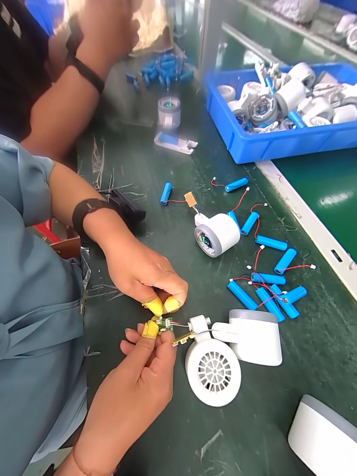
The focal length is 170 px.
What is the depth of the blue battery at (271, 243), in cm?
30.0
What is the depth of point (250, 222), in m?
0.312
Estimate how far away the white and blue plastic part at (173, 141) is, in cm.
43.1
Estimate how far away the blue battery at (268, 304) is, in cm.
25.4
